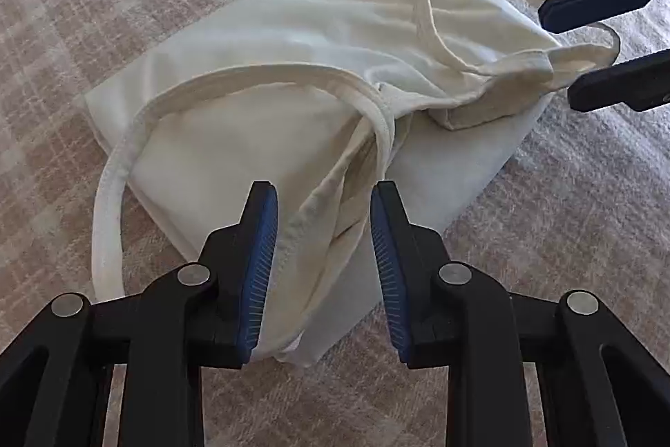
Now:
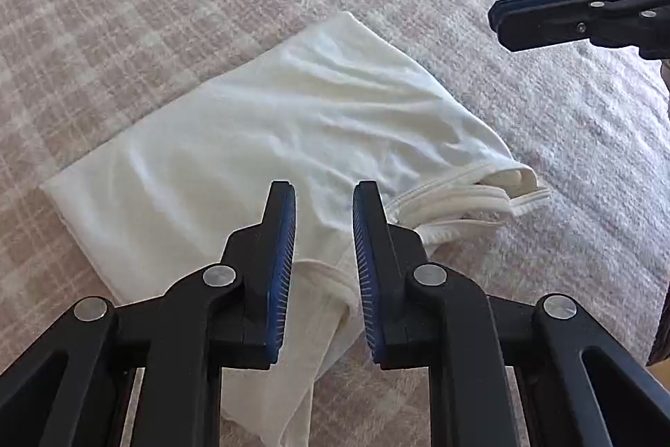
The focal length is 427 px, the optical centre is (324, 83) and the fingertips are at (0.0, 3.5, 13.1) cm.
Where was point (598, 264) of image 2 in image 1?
[664, 195]
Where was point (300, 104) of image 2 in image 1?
[351, 6]
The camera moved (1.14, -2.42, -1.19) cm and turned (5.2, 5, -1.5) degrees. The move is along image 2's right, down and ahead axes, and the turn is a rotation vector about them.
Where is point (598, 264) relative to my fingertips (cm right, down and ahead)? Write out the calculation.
In image 1: (664, 195)
Lens distortion: too large to triangulate
Estimated depth ~ 20.3 cm
Right of the camera ~ 16.7 cm
Down from the camera ~ 11.0 cm
From the fingertips = (right, down, depth) - fingertips = (16.7, 11.0, 20.3) - (0.0, 3.5, 13.1) = (16.7, 7.5, 7.2) cm
Would closing now pinch that exact spot? no
